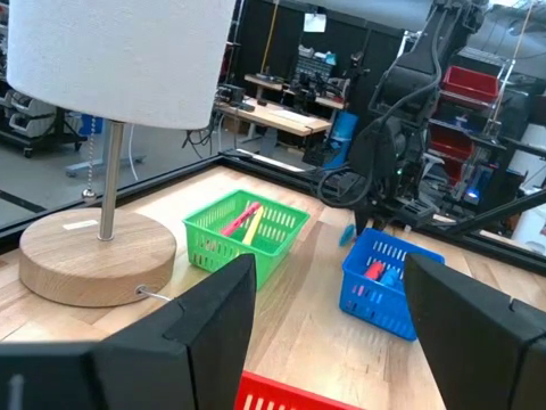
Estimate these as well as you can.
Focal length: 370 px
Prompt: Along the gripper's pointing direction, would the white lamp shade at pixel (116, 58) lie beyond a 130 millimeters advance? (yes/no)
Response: Yes.

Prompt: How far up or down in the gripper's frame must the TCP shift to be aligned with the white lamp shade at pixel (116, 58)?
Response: Up: 67 millimeters.

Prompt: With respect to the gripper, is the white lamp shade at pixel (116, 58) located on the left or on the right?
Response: left

